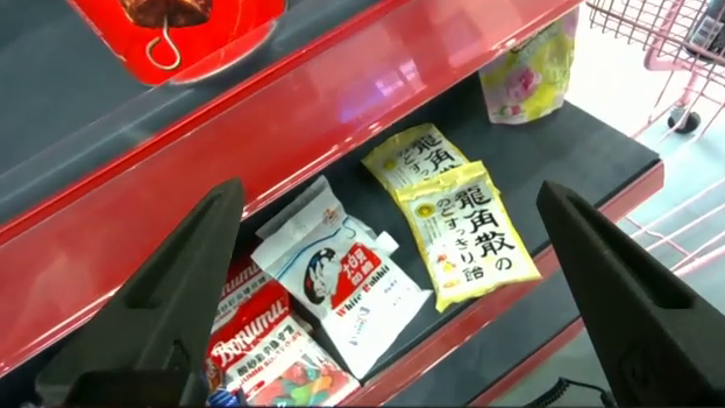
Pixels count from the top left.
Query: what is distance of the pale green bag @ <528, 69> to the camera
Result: 567 mm
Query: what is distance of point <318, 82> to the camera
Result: 139 mm
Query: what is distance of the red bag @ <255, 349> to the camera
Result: 478 mm
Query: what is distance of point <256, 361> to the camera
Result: 474 mm
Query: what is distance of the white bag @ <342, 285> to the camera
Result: 498 mm
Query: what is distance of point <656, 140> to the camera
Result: 1067 mm
